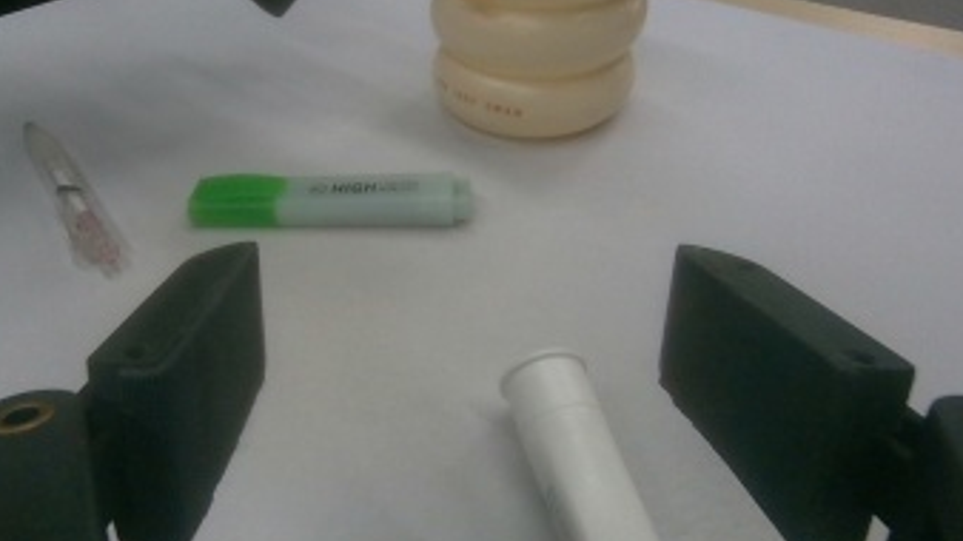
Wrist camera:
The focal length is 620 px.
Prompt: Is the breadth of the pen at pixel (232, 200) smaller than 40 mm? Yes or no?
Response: Yes.

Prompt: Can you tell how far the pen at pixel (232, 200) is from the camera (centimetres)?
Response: 26.6 cm.

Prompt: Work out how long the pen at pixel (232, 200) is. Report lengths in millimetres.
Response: 121 mm.

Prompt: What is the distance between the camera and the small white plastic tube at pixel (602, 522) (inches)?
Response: 5.7 in.

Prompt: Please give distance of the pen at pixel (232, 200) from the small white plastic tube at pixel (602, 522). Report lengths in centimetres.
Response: 19.0 cm.

